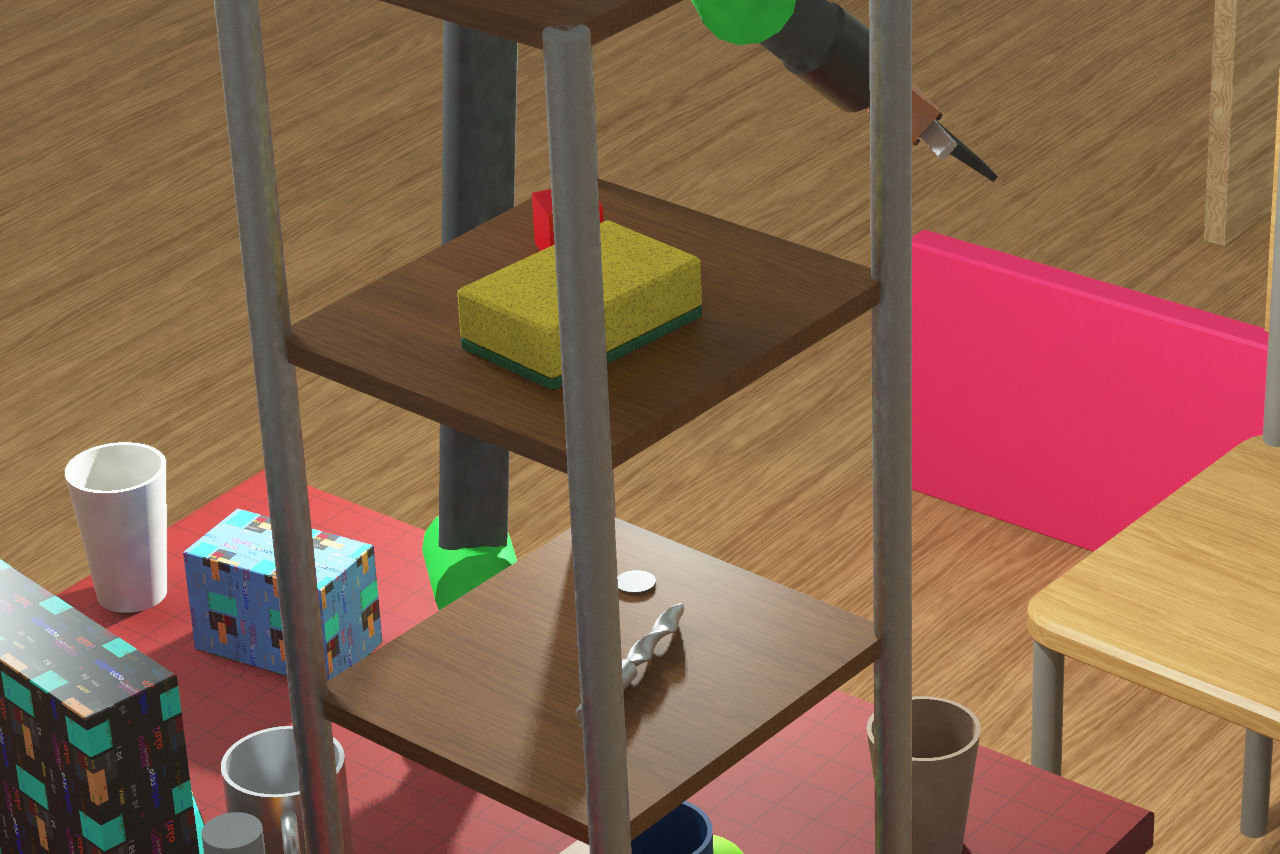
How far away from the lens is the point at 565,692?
6.218ft

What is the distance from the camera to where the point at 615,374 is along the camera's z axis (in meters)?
1.741

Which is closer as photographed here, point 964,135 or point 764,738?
point 764,738

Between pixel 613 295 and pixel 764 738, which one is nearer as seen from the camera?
pixel 613 295

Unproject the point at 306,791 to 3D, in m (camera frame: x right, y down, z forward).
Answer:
(-0.189, 0.207, 1.927)

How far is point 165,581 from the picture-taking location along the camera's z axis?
2.449 meters

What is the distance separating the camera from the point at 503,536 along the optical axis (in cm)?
222.5

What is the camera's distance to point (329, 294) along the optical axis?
4.612 metres

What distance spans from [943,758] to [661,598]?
0.228m

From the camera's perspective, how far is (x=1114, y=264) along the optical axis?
180.99 inches

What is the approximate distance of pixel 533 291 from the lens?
5.740ft

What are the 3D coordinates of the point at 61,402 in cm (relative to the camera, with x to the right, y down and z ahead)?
(-74.6, -3.2, 437.4)

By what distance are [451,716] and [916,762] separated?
345 millimetres

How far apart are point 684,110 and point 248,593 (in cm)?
284.2

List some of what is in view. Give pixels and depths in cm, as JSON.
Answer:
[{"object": "coin", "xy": [636, 582], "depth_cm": 198.9}, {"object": "cup", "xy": [122, 522], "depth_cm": 239.1}]

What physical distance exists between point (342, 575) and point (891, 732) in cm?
50.8

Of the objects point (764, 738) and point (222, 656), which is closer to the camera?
point (764, 738)

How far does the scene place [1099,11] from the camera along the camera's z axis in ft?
17.606
